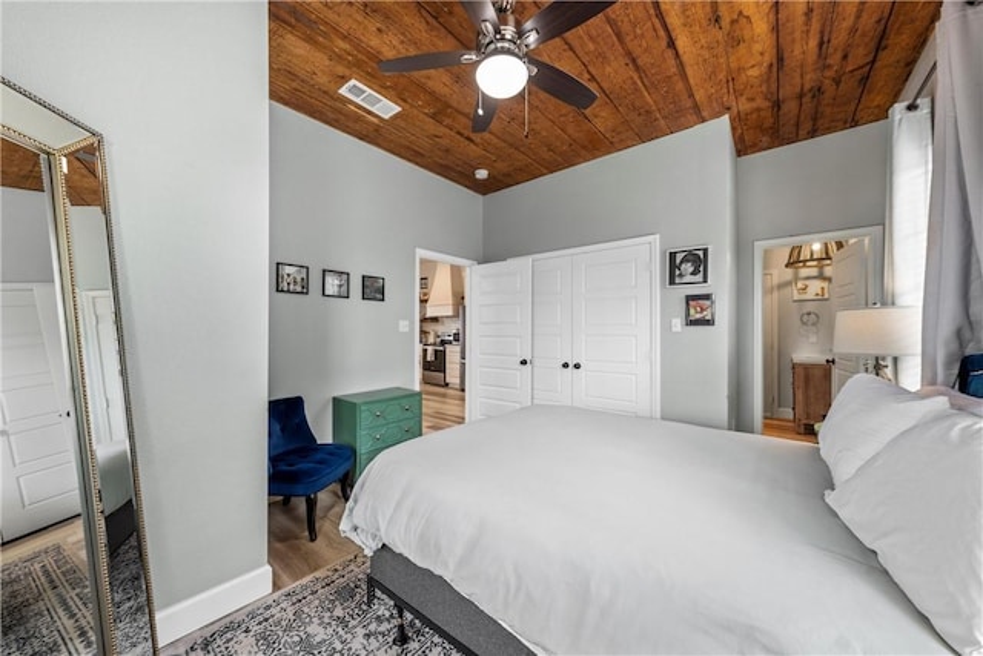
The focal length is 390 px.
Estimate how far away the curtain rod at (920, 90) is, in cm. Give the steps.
Edges: (937, 64), (908, 111)
True size ≈ 30.7 cm
Size in pixels = √((937 - 908)² + (111 - 64)²) = 55 px
Distance = focal length × true size / size in pixels = 390 × 30.7 / 55 = 217.7 cm
